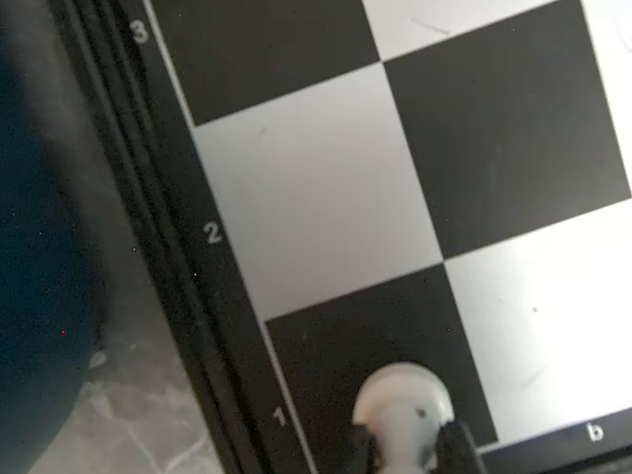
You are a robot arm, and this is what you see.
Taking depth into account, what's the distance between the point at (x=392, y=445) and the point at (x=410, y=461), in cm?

0.4 centimetres

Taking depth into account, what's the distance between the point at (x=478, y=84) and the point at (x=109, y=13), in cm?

6.6 centimetres

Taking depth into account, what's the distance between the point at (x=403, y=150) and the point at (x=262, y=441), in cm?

5.9 centimetres

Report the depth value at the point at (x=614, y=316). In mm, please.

99 millimetres

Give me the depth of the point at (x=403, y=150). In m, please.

0.098 metres

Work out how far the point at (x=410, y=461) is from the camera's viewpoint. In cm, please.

9.2 centimetres

